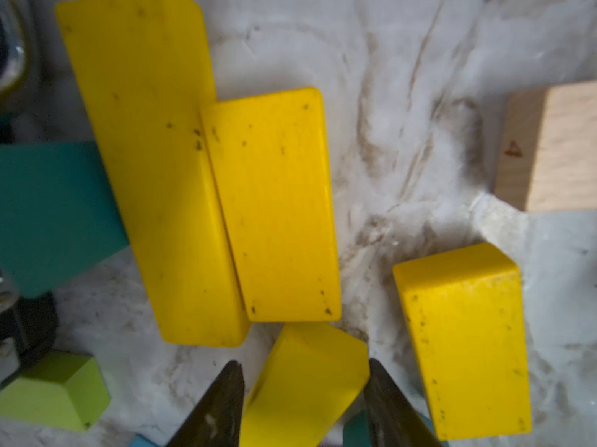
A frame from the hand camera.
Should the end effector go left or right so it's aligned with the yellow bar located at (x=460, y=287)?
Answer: To bring the tool in line with the yellow bar located at (x=460, y=287), nudge it right.
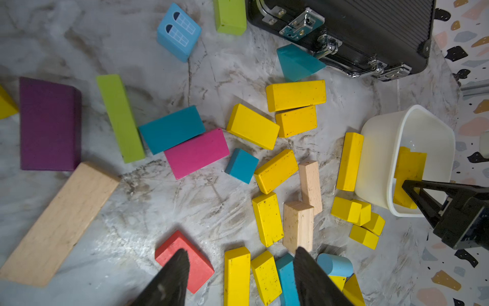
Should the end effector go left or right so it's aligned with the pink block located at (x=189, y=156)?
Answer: To bring the tool in line with the pink block located at (x=189, y=156), nudge it left.
